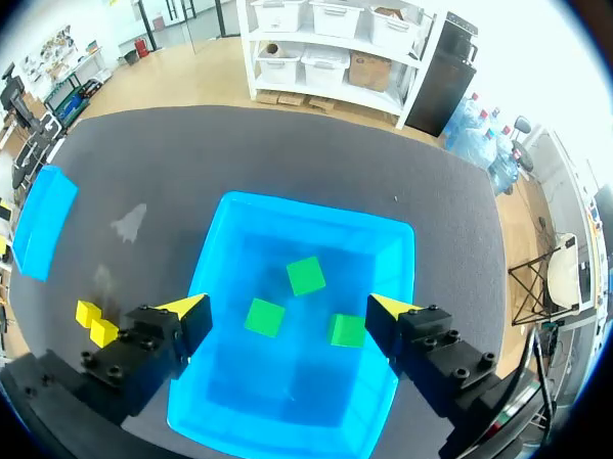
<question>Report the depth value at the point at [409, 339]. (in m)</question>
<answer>0.072</answer>
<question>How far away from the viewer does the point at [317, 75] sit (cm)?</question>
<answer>110.6</answer>
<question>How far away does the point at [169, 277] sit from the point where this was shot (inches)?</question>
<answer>8.4</answer>
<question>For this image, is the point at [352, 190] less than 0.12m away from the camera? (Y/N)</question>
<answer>N</answer>
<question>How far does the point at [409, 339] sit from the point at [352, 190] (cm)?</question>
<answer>21.7</answer>
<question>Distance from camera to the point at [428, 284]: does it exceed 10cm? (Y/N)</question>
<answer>Y</answer>
